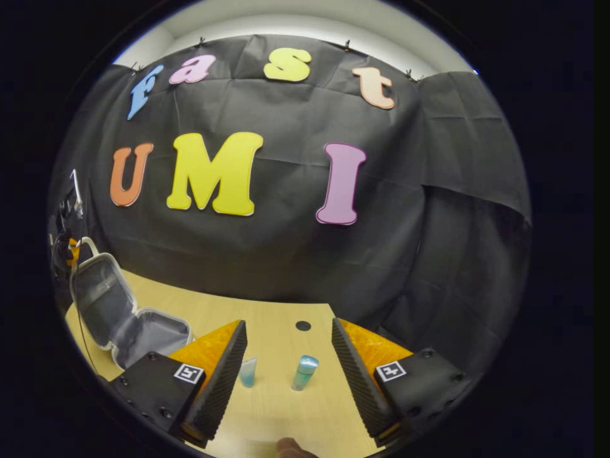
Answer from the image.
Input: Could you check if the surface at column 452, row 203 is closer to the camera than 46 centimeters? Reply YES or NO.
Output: NO.
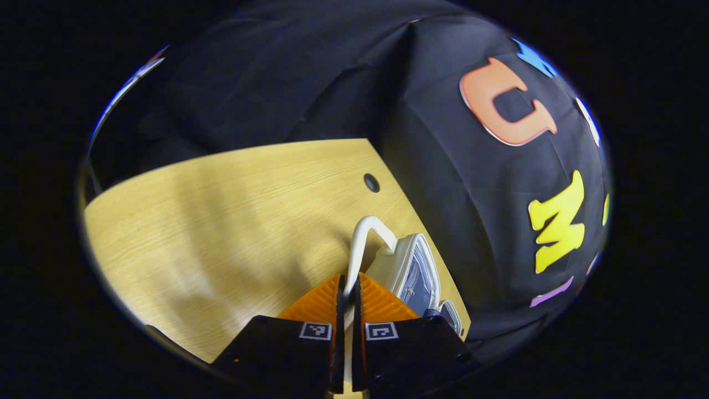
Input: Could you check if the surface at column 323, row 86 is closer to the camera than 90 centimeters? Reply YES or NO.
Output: YES.
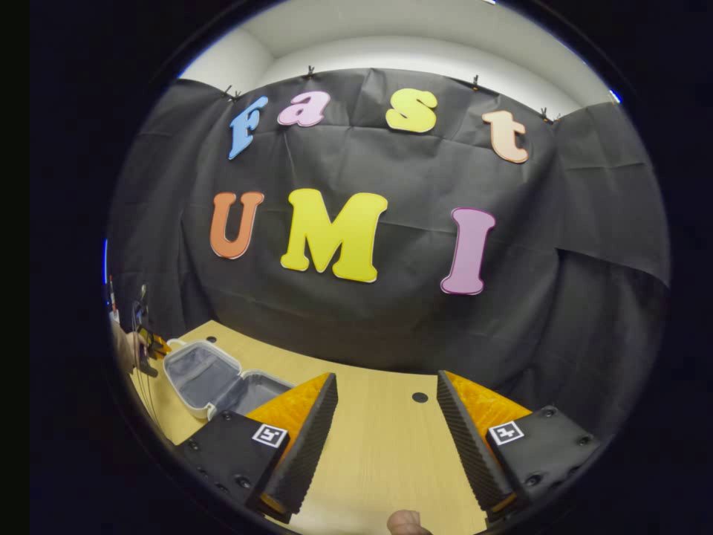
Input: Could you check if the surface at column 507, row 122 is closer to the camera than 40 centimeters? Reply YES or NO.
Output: NO.
